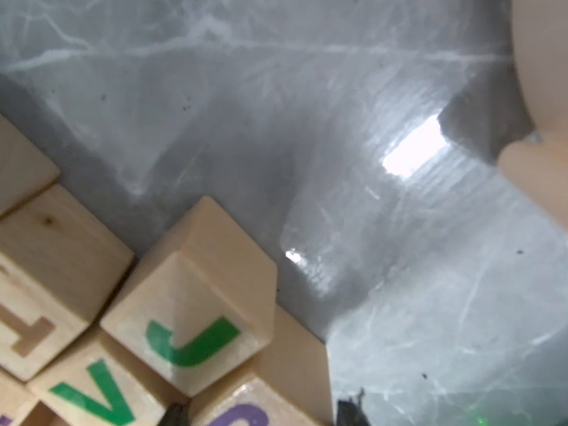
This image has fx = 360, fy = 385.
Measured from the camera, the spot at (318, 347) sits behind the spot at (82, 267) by 2.9 centimetres.
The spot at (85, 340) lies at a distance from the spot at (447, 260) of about 9.6 centimetres.
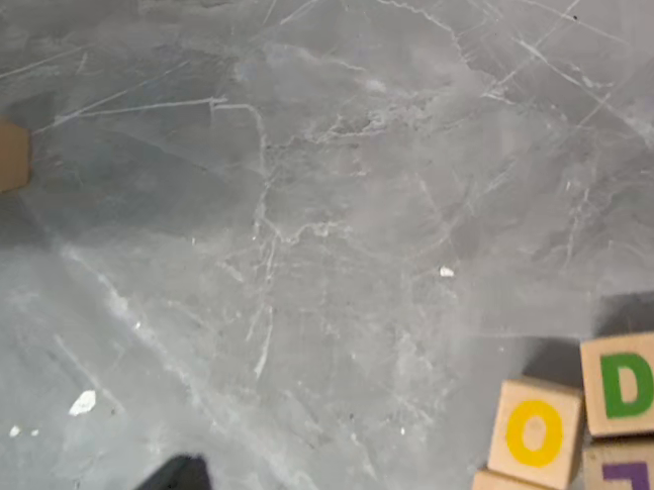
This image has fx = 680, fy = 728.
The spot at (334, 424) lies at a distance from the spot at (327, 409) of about 0.7 centimetres.
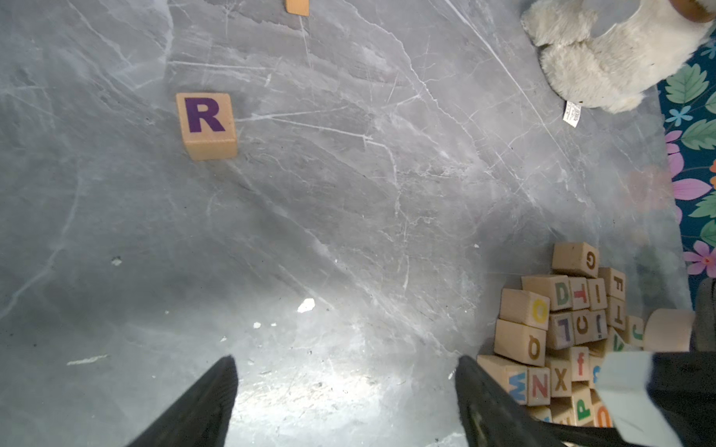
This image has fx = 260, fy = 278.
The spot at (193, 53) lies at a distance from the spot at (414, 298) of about 24.4 centimetres.
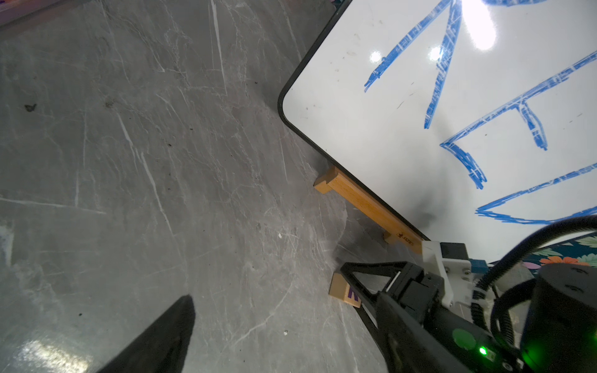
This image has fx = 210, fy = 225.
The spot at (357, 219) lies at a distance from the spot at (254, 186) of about 17.4 centimetres.
